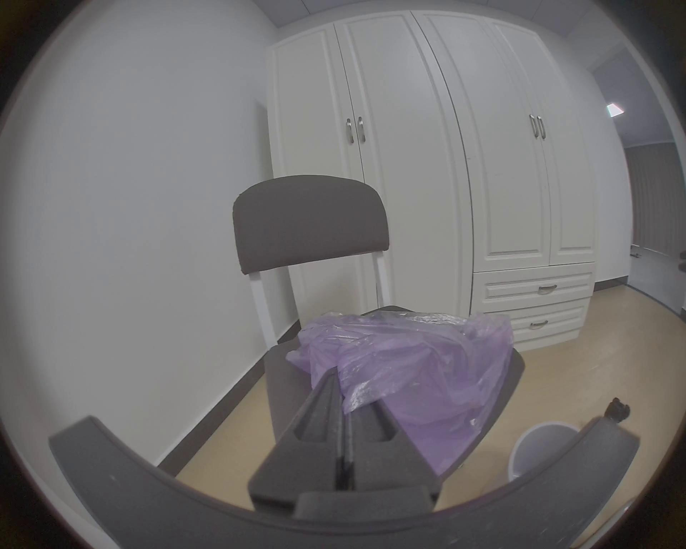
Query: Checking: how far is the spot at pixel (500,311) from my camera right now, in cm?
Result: 63.6
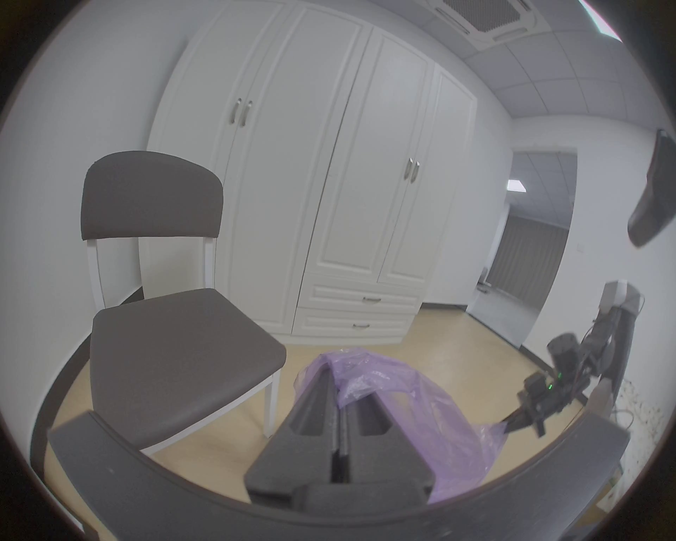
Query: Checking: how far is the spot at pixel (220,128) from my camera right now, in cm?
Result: 51.1
